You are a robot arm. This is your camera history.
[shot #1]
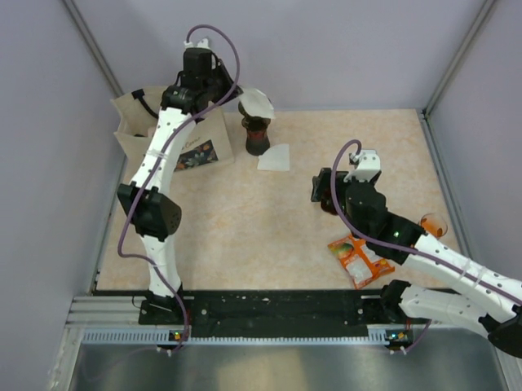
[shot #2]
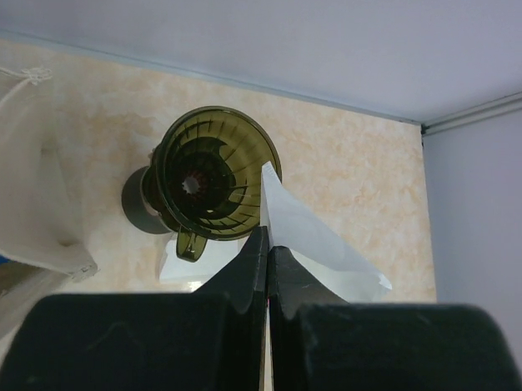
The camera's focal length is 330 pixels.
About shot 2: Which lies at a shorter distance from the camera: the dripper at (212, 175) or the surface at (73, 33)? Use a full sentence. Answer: Between the dripper at (212, 175) and the surface at (73, 33), the one closer to the camera is the dripper at (212, 175).
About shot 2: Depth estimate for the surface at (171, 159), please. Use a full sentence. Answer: The surface at (171, 159) lies at roughly 10 inches from the camera.
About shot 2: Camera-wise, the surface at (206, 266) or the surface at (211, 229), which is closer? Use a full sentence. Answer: From the camera's viewpoint, the closer of the surface at (206, 266) and the surface at (211, 229) is the surface at (211, 229).
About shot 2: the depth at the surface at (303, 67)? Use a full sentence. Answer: Measured from the camera, the surface at (303, 67) is 20 inches away.
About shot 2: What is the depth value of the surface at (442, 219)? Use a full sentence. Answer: In camera coordinates, the surface at (442, 219) has a depth of 31 inches.
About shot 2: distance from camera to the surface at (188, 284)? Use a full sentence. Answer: The depth of the surface at (188, 284) is 17 inches.
